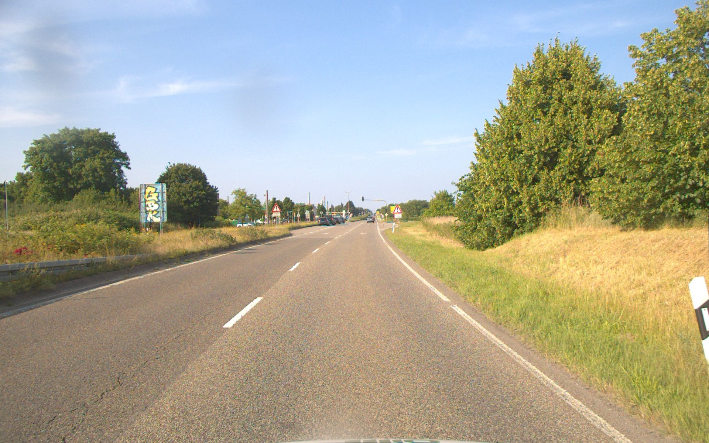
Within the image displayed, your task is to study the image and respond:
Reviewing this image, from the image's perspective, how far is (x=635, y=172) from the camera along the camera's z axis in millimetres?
14326

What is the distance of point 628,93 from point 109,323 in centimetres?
1292

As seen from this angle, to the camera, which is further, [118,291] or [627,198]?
[627,198]

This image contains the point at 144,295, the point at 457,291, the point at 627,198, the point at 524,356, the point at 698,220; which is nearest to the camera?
the point at 524,356

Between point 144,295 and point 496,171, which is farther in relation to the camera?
point 496,171

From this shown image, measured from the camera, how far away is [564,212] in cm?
2123

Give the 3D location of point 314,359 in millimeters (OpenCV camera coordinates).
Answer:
(-488, 1441, 6376)

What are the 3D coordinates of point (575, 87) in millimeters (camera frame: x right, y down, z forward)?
(9338, -5420, 25920)

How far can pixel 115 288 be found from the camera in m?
12.6

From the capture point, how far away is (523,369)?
6.16 metres

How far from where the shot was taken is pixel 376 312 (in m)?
9.62

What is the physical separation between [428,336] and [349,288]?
4.96 metres

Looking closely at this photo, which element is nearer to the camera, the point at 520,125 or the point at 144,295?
the point at 144,295

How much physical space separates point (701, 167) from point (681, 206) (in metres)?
1.27

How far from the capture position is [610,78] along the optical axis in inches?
1016

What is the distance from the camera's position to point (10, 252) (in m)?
12.9

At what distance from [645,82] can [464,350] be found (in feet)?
32.8

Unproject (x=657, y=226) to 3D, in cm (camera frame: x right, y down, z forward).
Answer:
(729, 20, 1461)

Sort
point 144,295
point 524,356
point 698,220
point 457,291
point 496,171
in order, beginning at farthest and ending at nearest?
1. point 496,171
2. point 698,220
3. point 457,291
4. point 144,295
5. point 524,356

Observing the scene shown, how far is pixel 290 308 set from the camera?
9.94 metres

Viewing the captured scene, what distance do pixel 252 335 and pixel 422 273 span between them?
9.04m

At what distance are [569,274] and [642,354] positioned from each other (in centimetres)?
688

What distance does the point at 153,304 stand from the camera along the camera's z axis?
10.2 m
